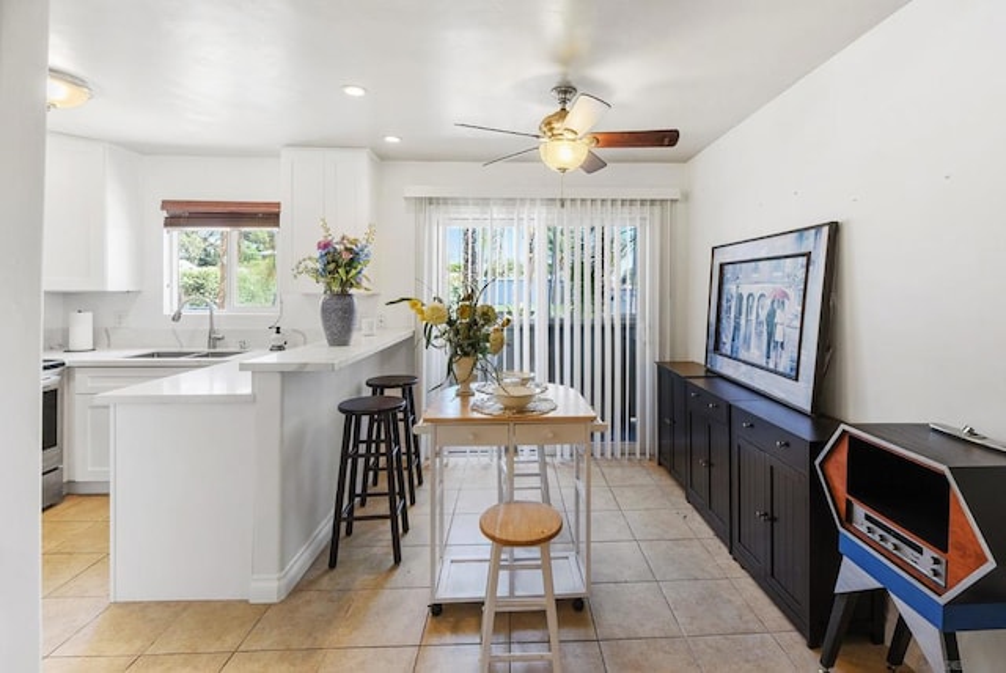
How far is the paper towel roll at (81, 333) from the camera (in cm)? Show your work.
Edge pixels: (81, 310), (81, 351)
Real span ≈ 32.3 cm
Span in pixels = 351 - 310 = 41 px
Focal length ≈ 470 px
Distance = focal length * real span / span in pixels = 470 * 32.3 / 41 = 370.3 cm
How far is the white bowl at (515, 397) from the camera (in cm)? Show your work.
Edge pixels: (493, 395), (536, 395)
Real span ≈ 19.0 cm
Span in pixels = 536 - 493 = 43 px
Distance = focal length * real span / span in pixels = 470 * 19.0 / 43 = 207.7 cm
